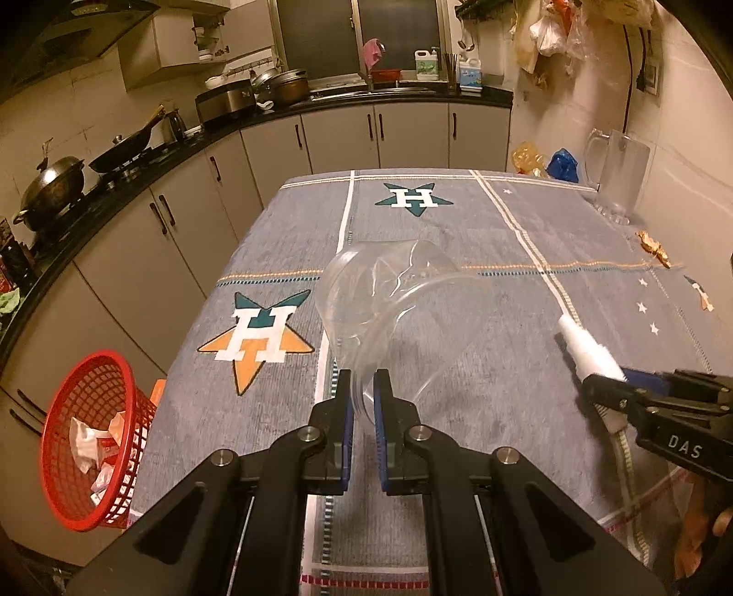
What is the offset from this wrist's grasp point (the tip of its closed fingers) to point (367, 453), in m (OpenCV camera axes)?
(0.002, 0.053, 0.020)

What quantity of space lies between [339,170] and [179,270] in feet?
3.163

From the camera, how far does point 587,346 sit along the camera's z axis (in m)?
0.152

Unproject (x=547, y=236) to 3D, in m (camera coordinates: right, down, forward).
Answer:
(0.226, -0.084, 0.287)

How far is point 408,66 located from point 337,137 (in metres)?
0.853

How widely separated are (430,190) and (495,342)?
0.271 meters

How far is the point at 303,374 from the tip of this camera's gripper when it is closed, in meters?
0.075

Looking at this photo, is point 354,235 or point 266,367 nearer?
point 266,367

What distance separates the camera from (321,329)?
8.56 inches

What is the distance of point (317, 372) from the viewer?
0.631 feet

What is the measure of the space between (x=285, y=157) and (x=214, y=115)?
1.666 feet

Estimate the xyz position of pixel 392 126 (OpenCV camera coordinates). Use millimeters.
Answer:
(144, -888, 1198)

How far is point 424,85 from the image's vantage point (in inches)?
53.89

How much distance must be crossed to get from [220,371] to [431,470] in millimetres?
185

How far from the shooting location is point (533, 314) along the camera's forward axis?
0.688ft

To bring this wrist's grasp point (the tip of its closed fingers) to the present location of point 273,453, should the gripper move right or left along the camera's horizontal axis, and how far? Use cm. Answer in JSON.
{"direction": "left", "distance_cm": 2.6}

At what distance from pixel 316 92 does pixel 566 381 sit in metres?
2.006

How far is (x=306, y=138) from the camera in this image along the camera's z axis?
4.153 feet

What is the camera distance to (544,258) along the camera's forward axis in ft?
0.850

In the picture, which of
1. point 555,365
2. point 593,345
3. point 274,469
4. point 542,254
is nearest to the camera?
point 274,469

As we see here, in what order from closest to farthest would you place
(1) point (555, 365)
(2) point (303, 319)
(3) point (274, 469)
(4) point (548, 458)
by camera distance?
(3) point (274, 469) → (4) point (548, 458) → (1) point (555, 365) → (2) point (303, 319)

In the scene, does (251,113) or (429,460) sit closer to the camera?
(429,460)

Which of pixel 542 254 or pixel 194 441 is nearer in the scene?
pixel 194 441

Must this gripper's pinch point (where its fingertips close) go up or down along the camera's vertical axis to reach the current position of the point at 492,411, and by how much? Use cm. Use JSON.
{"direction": "down", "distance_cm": 3.4}

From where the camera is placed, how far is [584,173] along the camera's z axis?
0.611m

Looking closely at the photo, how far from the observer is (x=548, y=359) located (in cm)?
17.8

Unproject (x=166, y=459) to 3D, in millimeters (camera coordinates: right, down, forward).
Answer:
(-141, 111, 141)
